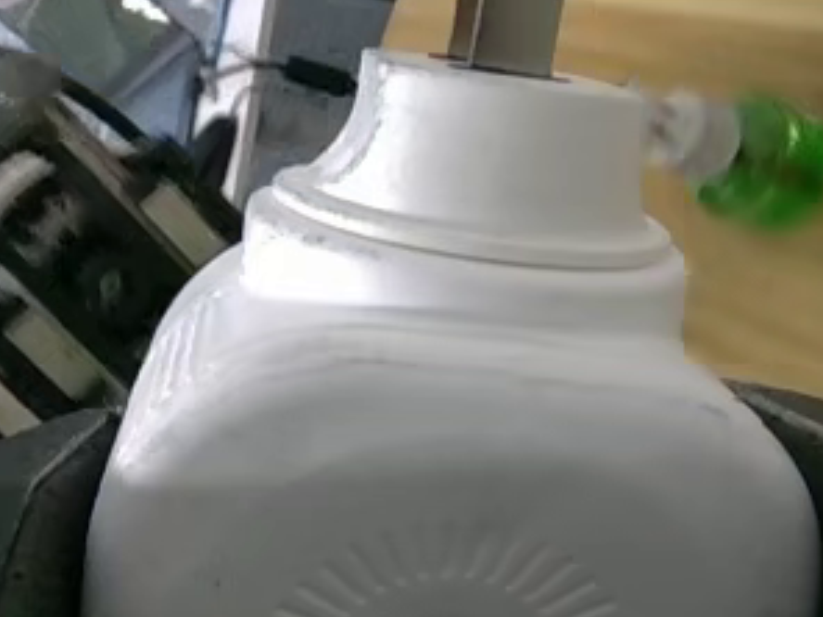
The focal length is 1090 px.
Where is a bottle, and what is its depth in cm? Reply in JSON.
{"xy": [449, 604], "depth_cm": 8.0}
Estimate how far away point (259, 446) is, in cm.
7.5
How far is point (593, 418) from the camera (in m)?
0.076
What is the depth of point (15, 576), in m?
0.073
